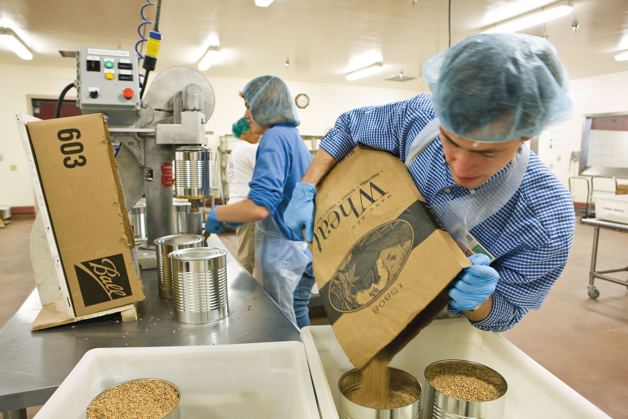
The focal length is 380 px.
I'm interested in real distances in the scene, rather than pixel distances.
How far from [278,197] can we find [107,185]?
656 mm

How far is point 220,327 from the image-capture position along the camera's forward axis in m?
1.09

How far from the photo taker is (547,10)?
401 cm

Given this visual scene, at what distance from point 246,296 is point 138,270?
1.25 ft

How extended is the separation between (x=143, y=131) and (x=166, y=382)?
1018 millimetres

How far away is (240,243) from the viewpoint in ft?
10.1

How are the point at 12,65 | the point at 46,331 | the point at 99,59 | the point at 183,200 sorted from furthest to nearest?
the point at 12,65, the point at 183,200, the point at 99,59, the point at 46,331

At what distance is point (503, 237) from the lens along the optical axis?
825mm

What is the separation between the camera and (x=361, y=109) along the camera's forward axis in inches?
45.8

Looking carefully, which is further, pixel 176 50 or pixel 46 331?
pixel 176 50

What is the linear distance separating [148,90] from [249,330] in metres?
1.10

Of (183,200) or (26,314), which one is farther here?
(183,200)

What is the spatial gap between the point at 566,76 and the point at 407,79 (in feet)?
27.1

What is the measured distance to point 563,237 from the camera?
758 millimetres

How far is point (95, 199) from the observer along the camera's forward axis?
3.35 feet

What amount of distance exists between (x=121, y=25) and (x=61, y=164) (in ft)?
15.8

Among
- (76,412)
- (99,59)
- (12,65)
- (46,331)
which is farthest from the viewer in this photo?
(12,65)

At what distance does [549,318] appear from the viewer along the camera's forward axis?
3.19 meters

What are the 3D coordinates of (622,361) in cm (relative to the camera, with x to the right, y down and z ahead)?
(206, 101, 254)

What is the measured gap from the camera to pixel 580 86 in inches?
324

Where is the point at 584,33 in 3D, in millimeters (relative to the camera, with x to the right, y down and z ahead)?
(3615, -2354, 5082)

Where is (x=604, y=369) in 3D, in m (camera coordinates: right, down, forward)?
(1.87, 1.03, 2.45)

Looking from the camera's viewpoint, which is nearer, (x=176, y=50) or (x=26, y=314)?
(x=26, y=314)
